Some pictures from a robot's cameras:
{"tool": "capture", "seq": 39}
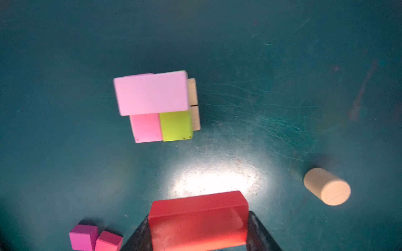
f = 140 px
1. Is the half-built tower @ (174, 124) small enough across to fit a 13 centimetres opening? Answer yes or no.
Yes
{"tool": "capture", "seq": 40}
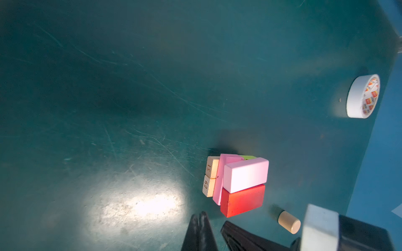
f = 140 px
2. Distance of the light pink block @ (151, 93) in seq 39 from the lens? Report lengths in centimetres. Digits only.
12.1
